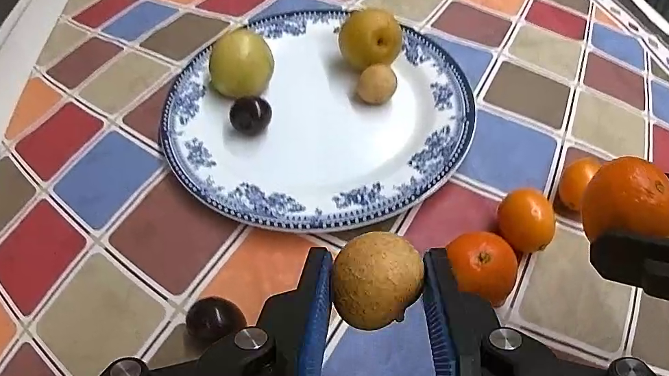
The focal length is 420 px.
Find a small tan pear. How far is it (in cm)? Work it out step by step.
Location: (377, 290)
Endpoints: (332, 281), (423, 281)
Apparent size = 423 - 332 = 91 px
Real size ≈ 2.4 cm
Depth = focal length · real size / apparent size = 420 · 2.4 / 91 = 11.1 cm
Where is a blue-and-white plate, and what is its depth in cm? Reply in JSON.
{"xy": [314, 196], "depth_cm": 23.8}
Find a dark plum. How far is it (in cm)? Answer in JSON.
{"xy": [214, 319], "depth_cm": 17.2}
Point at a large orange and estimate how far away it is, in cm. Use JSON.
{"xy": [630, 199], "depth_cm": 12.4}
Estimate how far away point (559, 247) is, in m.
0.233
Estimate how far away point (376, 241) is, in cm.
11.0
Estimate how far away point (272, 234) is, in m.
0.229
